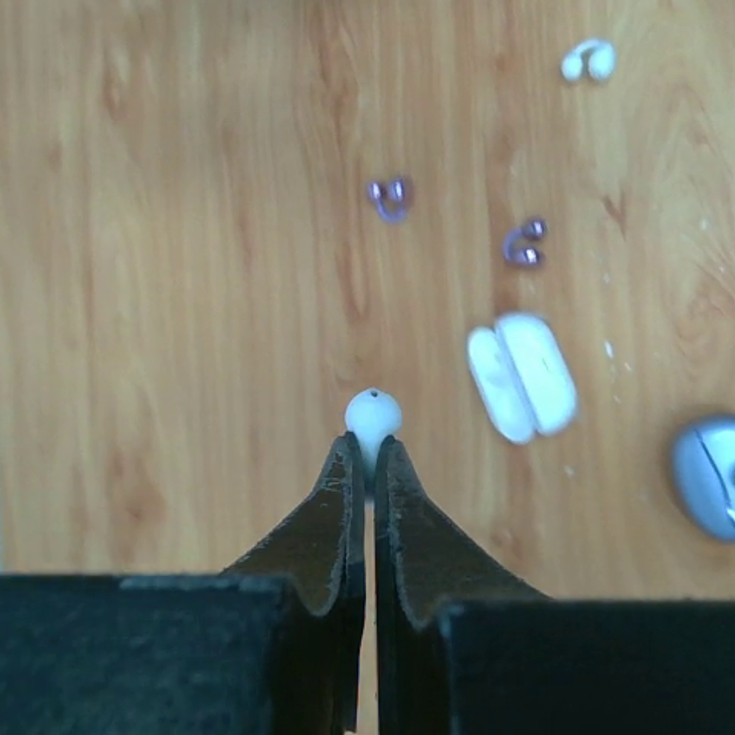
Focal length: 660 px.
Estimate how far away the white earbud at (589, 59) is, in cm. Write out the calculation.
Actual size ~ 2.8 cm
Opposite edges: (562, 61), (615, 58)
Size in the image = sqrt((615 - 562)**2 + (61 - 58)**2) = 53 px
Depth = focal length * actual size / size in the image = 660 * 2.8 / 53 = 34.9 cm
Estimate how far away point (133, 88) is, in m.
0.489
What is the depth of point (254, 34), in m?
0.447
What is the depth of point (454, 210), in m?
0.393
